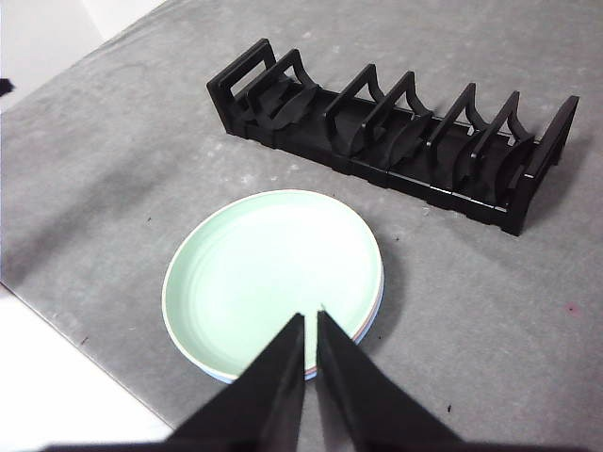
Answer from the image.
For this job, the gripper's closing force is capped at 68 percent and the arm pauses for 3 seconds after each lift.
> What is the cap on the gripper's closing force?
The closing force is capped at 68 percent.
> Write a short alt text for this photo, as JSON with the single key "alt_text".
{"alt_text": "A pale green plate and a black slotted rack on a grey tabletop, with dark gripper fingers at the bottom edge"}
> Measured from the camera, is point (300, 364) farther than the green plate near (273, 282)?
No
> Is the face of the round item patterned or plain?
It is plain, with no pattern on it.
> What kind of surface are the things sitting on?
They are sitting on a grey tabletop with small dark specks.
> Where along the depth axis is the grey table near (490, 301), counting from the camera? Round it. Use a full sentence.
Measured from the camera, the grey table near (490, 301) is 37 centimeters away.
> I need the actual distance from the green plate near (273, 282) to point (504, 285), not the on-screen one. Round it. Use a full sentence.
The distance of the green plate near (273, 282) from point (504, 285) is about 21 centimeters.
